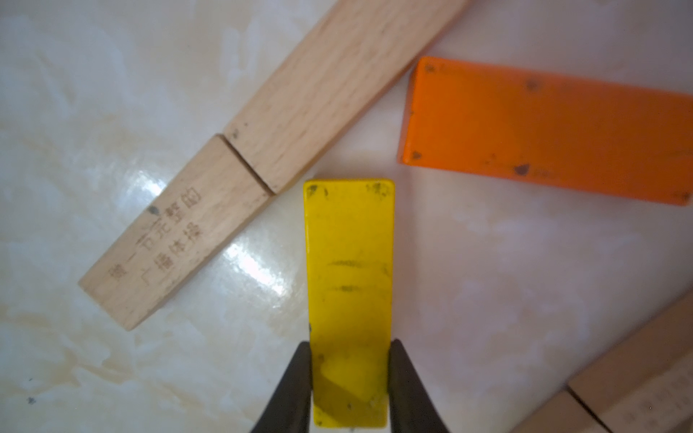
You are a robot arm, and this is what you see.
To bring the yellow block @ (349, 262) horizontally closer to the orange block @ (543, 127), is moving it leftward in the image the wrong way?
Yes

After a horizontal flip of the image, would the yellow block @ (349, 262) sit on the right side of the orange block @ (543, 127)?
Yes

